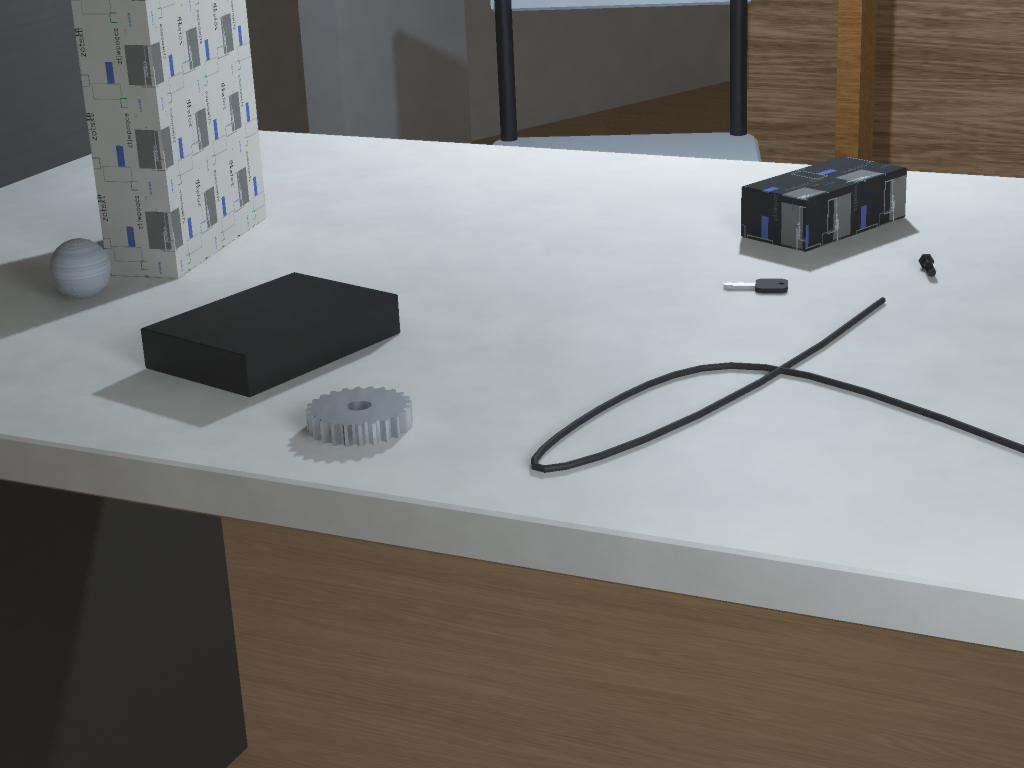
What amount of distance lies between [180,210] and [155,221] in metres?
0.021

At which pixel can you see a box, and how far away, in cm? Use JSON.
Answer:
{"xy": [270, 333], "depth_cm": 106.9}

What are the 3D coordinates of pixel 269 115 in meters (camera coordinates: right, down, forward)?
(-0.624, -0.690, 4.476)

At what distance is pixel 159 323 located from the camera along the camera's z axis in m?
1.096

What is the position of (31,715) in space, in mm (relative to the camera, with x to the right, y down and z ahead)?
(-464, 320, 1682)

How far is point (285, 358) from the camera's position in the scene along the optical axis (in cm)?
106.1

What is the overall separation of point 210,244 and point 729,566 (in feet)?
2.052

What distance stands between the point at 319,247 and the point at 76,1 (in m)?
0.255

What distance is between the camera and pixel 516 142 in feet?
9.474

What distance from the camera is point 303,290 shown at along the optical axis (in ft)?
3.762

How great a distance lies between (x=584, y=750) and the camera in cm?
201.6

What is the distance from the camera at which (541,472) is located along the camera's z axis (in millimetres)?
922

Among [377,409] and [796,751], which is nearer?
[377,409]

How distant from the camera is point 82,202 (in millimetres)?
1497

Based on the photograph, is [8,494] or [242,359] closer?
[242,359]

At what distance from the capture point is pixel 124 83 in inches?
48.45

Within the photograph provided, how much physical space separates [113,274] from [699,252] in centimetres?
43.3
